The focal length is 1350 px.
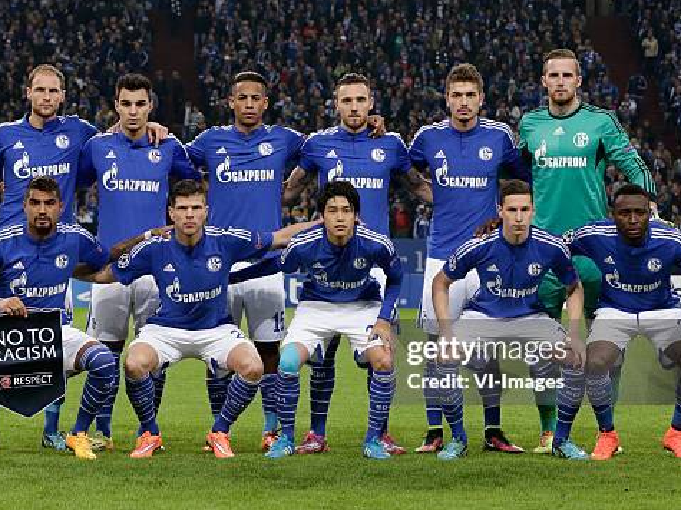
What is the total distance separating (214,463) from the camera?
26.2ft

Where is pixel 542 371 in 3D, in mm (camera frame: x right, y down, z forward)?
(1277, 739, 8587)

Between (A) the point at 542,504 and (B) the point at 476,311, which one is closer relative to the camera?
(A) the point at 542,504

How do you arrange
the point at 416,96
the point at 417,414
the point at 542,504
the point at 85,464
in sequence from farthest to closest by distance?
the point at 416,96 > the point at 417,414 > the point at 85,464 > the point at 542,504

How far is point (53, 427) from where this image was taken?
8735 mm

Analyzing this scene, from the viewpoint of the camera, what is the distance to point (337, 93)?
8.85 meters

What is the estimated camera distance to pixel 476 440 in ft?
30.3

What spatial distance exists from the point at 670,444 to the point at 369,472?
207 centimetres

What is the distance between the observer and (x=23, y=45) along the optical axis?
31089mm

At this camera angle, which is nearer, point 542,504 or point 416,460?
point 542,504

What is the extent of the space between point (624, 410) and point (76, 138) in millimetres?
5098

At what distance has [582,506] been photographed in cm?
664

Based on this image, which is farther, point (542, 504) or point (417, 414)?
point (417, 414)

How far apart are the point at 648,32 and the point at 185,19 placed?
1168 cm

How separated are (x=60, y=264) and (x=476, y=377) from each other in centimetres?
272

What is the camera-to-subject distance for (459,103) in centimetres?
878

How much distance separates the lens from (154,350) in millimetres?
8309

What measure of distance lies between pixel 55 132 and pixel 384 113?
21880 millimetres

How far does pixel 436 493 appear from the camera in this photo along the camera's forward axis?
6984 millimetres

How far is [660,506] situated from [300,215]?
17302 mm

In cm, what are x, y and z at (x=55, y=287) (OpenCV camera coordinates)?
(-177, 20, 838)

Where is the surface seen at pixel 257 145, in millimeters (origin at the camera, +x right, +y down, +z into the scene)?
(-553, -729, 8996)

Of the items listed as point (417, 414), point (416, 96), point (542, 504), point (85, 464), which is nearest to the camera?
point (542, 504)
